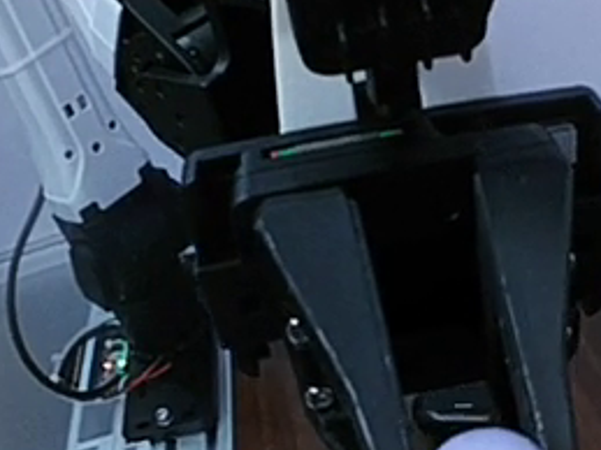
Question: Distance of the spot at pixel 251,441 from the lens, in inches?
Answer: ~19.7 in

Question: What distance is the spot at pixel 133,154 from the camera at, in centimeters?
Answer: ~50.5 cm

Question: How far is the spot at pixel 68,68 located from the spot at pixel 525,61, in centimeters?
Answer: ~43.8 cm

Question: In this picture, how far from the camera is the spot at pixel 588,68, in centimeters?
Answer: ~72.4 cm

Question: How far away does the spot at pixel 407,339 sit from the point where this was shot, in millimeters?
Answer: ~196 mm

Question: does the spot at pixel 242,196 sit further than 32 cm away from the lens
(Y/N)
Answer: N

